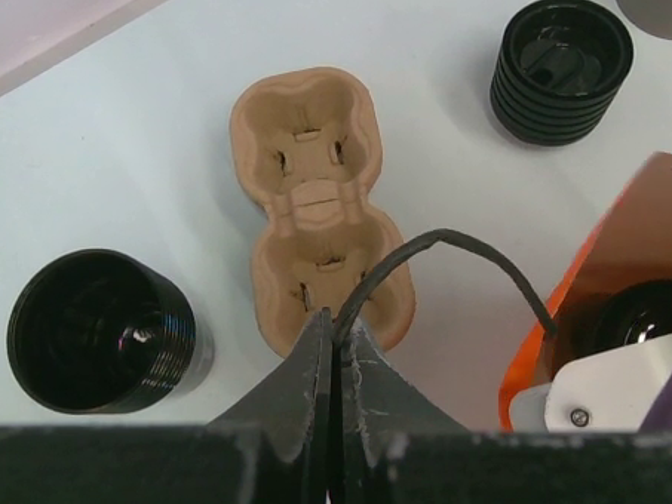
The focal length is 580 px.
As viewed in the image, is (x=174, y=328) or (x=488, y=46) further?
(x=488, y=46)

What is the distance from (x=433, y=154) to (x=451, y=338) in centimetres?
14.9

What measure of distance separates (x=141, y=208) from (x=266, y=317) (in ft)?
0.562

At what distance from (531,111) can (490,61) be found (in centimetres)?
9.3

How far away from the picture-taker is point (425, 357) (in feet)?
1.399

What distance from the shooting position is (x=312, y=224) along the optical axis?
1.301ft

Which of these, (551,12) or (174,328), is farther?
(551,12)

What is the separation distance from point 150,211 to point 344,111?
180 millimetres

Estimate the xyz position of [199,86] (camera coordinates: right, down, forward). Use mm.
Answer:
(-119, -144, 507)

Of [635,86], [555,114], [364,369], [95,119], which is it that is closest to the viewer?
[364,369]

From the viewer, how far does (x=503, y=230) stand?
1.466 ft

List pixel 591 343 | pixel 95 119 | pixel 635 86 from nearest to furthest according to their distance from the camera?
pixel 591 343
pixel 635 86
pixel 95 119

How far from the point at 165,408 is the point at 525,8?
394mm

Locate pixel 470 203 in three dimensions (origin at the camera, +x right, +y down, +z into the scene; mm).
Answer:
(106, -38, 455)

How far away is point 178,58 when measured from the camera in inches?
20.38

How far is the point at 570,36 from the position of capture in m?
0.418

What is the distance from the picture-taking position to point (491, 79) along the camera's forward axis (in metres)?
0.484

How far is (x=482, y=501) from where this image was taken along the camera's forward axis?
0.031 meters

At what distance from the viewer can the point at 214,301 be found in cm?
45.3

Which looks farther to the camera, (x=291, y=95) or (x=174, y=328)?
(x=291, y=95)

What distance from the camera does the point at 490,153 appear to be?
0.465 meters

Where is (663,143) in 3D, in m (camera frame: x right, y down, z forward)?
(0.261, -0.087, 0.455)

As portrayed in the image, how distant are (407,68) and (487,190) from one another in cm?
12.8
